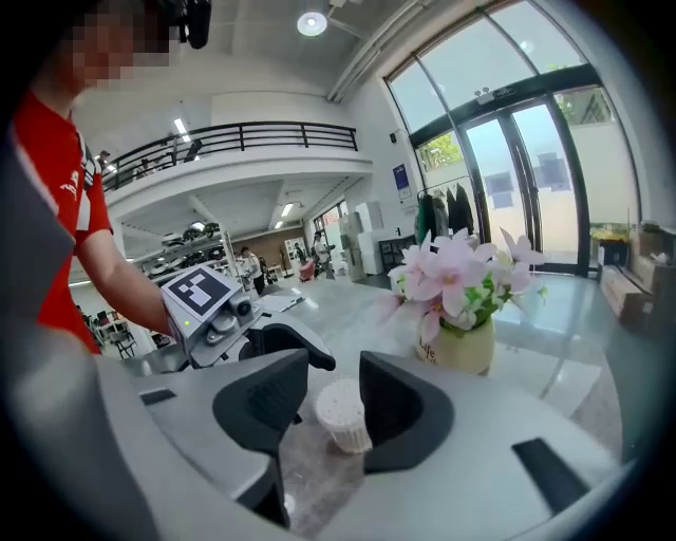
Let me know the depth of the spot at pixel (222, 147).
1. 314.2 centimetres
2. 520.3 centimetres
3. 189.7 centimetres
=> 3. 189.7 centimetres
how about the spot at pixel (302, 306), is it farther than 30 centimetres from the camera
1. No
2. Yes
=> 2. Yes
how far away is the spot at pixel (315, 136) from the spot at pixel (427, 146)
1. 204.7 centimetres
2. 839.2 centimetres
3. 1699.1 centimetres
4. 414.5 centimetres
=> 1. 204.7 centimetres
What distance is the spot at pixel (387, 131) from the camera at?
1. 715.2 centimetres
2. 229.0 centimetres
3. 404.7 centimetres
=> 2. 229.0 centimetres
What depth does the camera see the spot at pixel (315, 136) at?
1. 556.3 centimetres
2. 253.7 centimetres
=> 2. 253.7 centimetres
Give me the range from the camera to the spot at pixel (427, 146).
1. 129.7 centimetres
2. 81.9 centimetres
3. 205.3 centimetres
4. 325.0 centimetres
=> 3. 205.3 centimetres
